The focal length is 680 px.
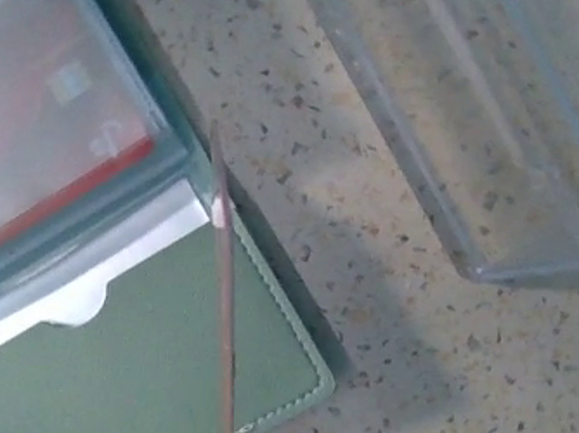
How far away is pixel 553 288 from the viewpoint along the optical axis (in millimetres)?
193

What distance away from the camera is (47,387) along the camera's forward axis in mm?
185

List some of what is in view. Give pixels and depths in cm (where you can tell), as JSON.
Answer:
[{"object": "clear plastic box", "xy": [550, 61]}, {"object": "holder", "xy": [117, 390], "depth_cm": 18.5}]

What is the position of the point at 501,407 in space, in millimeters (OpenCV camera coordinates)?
(60, 54, 194)

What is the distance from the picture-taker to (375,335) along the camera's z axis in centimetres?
19.3

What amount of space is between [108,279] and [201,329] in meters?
0.030

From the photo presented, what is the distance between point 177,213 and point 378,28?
0.074m

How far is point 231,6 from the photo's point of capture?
189 millimetres

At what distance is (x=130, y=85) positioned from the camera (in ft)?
0.583

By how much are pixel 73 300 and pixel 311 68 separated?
92 millimetres

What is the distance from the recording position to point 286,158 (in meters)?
0.191

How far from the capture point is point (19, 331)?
18.5 centimetres

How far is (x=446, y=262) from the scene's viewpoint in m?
0.192

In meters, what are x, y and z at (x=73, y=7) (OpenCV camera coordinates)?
(-0.056, -0.054, 0.177)

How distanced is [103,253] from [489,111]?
112 mm
